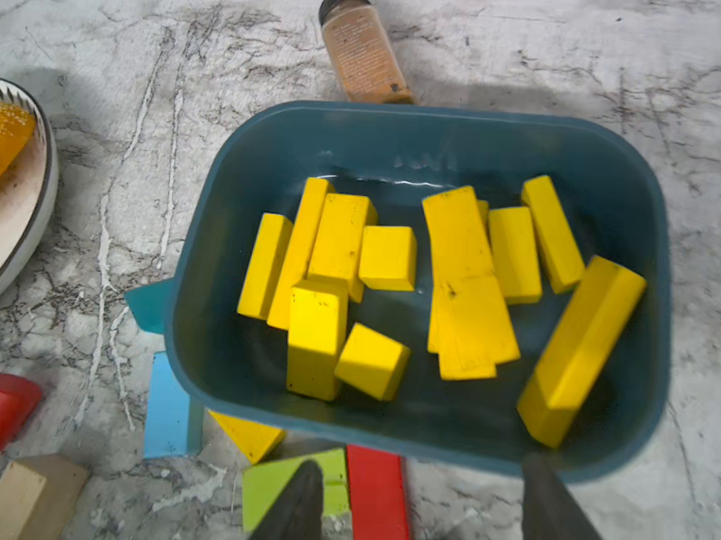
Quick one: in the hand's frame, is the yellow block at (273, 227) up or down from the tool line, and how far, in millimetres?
down: 27 mm
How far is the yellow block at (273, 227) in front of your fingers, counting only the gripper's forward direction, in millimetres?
182 mm
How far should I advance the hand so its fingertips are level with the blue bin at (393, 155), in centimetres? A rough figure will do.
21 cm
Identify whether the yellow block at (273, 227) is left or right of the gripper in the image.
left
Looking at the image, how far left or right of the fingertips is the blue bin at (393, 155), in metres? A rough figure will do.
left: 0.02 m
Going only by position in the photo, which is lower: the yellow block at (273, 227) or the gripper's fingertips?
the gripper's fingertips
